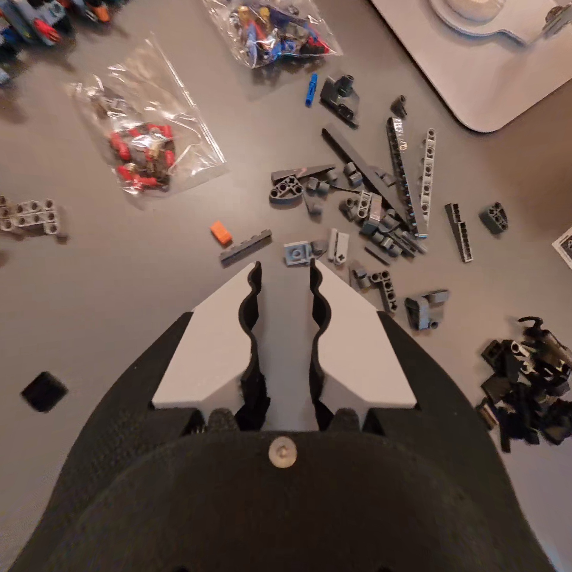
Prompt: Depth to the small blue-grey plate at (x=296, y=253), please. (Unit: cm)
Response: 17.0 cm.

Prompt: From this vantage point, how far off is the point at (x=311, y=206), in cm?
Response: 17.8 cm.

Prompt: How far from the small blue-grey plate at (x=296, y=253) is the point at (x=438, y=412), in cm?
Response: 12.6 cm.

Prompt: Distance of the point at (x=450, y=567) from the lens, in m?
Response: 0.037 m.

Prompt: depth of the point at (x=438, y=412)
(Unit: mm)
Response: 61 mm.

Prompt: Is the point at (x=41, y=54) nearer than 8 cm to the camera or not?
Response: No.

